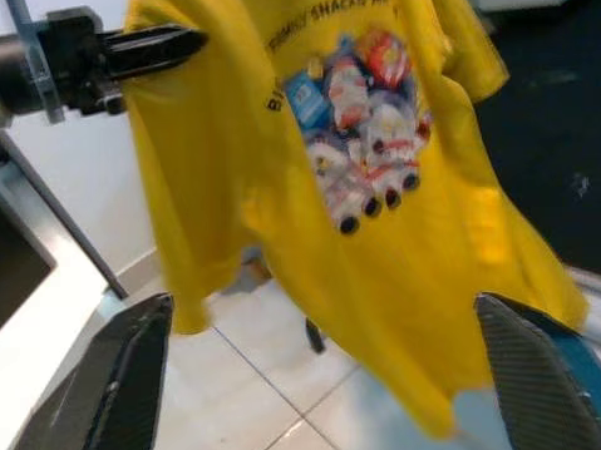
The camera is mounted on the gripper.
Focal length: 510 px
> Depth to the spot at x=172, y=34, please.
about 34 centimetres
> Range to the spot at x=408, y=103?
about 49 centimetres
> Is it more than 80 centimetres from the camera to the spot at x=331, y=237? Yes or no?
no
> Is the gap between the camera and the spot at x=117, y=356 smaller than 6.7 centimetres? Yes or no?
no
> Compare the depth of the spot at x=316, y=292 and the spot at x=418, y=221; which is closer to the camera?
the spot at x=316, y=292
